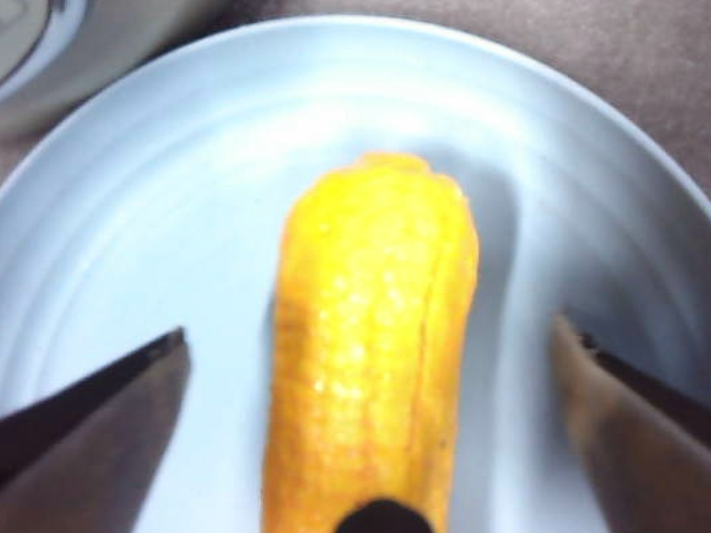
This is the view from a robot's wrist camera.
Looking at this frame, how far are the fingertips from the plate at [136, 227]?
3.0 in
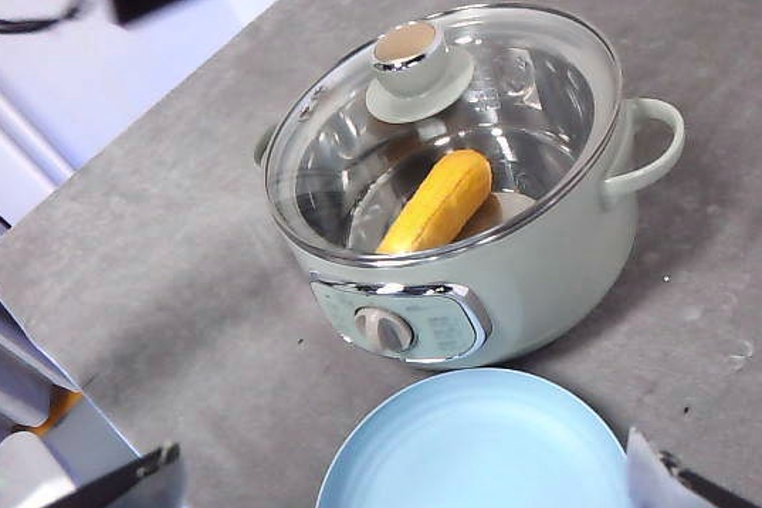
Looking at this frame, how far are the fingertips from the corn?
13.7 in
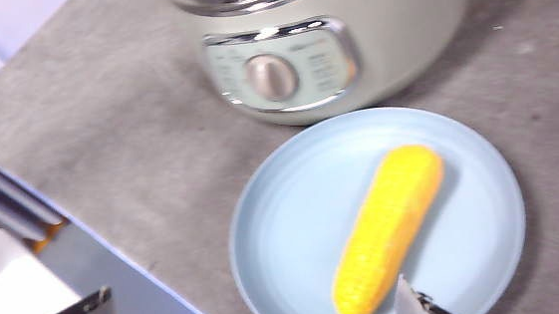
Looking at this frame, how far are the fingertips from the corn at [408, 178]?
7.8 in
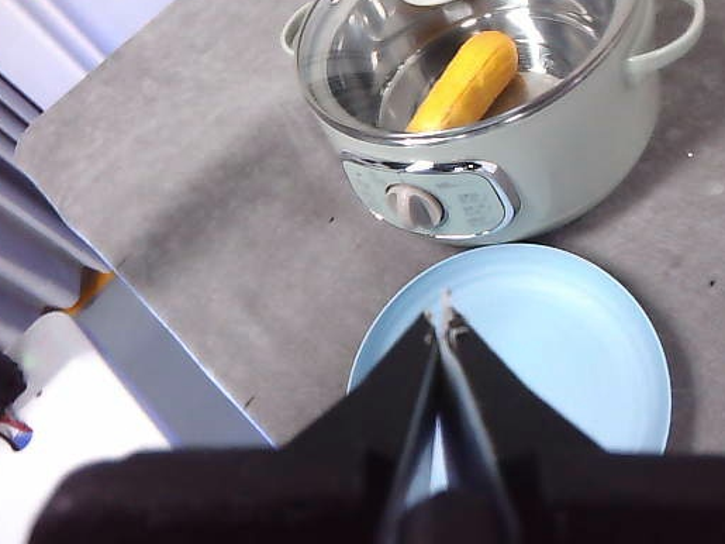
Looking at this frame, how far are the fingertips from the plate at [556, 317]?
11.7 in
